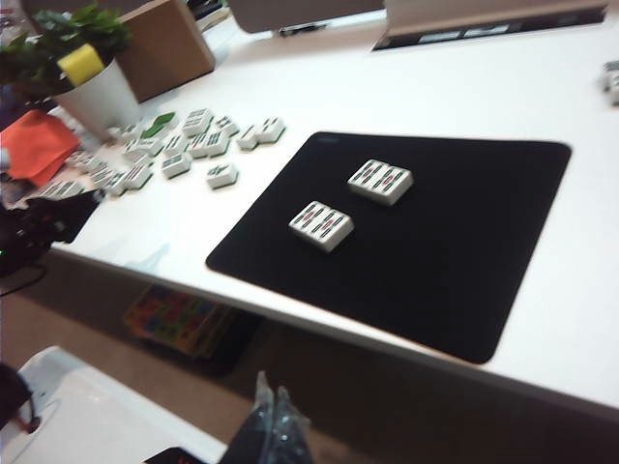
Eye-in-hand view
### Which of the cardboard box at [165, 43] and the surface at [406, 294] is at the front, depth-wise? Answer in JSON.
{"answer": "surface at [406, 294]"}

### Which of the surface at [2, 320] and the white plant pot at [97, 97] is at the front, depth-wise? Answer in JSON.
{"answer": "white plant pot at [97, 97]"}

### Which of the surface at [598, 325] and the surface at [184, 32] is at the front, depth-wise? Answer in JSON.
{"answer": "surface at [598, 325]"}

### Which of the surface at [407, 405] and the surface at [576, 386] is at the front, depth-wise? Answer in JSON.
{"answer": "surface at [576, 386]"}

